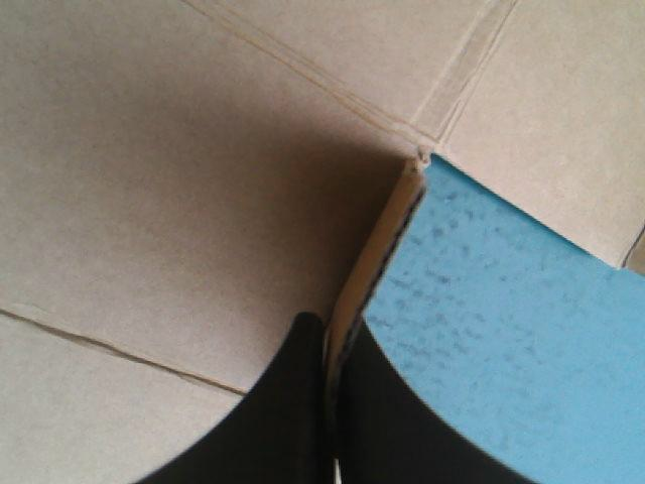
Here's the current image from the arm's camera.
**Question:** Checking: how far is the spot at (203, 432) from the spot at (644, 116)? I need it in mm. No need to be exact.
**Answer:** That's roughly 199 mm.

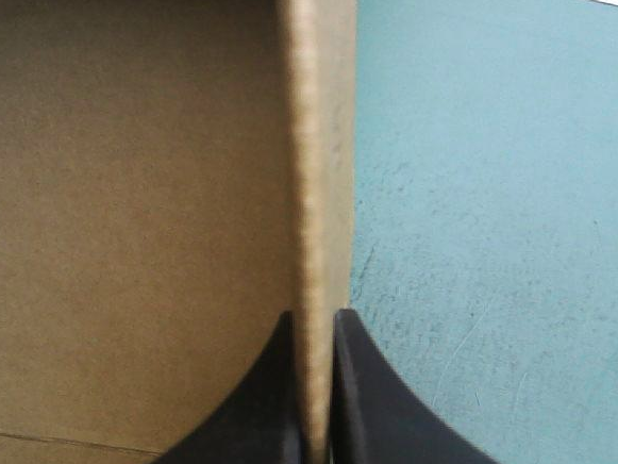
**Question:** Checking: how far is the spot at (408, 75) from the spot at (527, 225)? I need it in mm. No need to be exact.
**Answer:** That's roughly 157 mm.

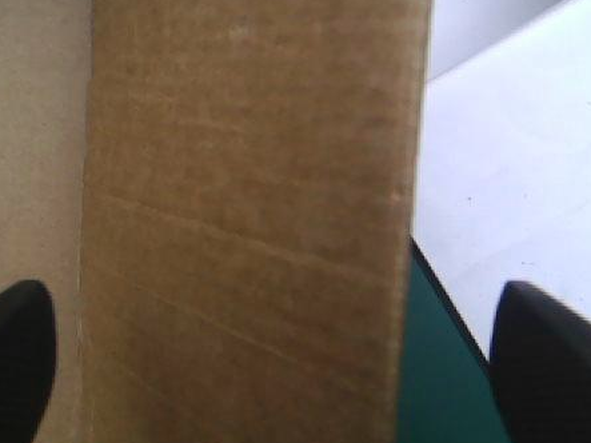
**Question:** Checking: how far is the spot at (54, 160) from the spot at (31, 64)? I need it in mm. No need to be exact.
**Answer:** That's roughly 30 mm.

